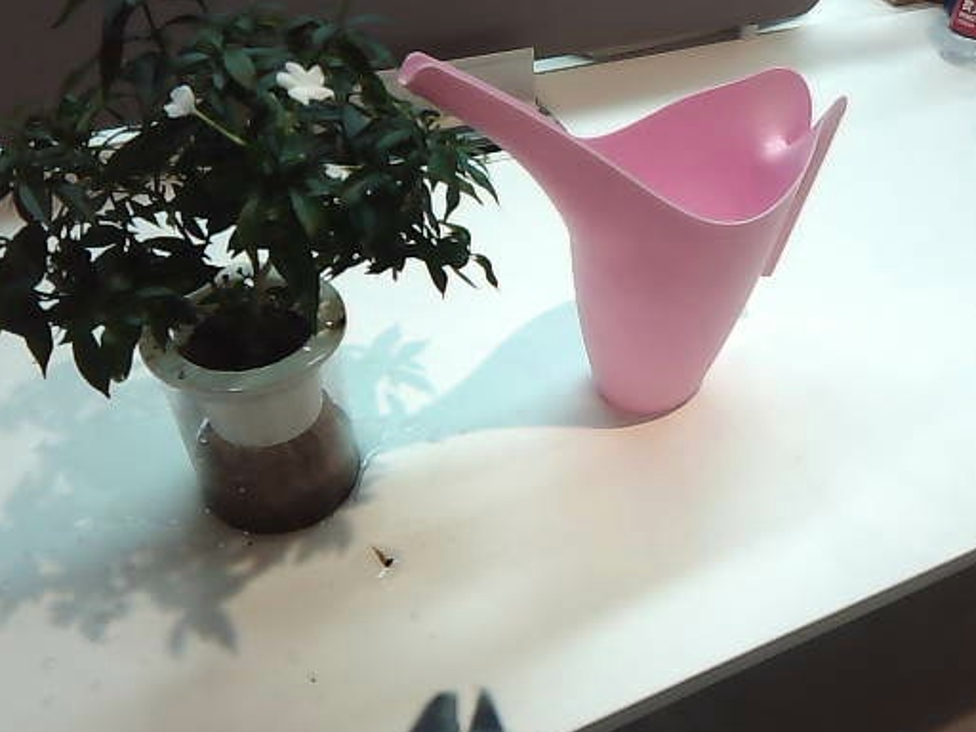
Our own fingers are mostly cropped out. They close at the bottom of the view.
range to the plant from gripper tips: 12.1 inches
